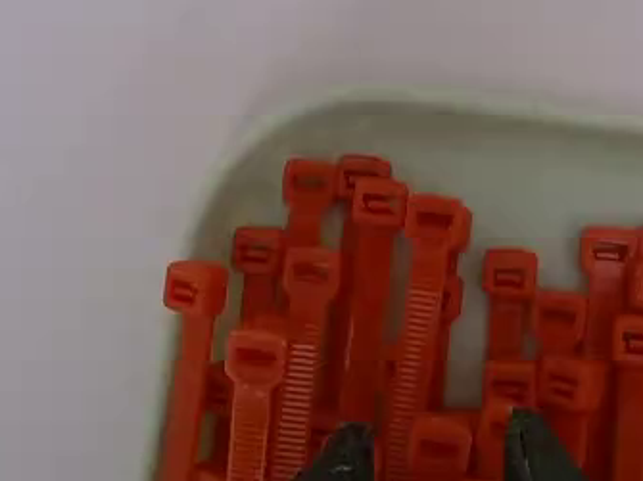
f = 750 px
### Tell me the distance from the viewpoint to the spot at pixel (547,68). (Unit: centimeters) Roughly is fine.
About 13 cm.

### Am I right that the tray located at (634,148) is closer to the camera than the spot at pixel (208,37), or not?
yes

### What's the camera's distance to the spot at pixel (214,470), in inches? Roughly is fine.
5 in from the camera.

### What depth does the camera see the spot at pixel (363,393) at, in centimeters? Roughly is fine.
Somewhere near 13 cm.

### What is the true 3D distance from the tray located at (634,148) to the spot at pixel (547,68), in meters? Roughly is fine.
Best guess: 0.02 m.

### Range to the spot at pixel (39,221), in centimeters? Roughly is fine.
Depth: 16 cm.

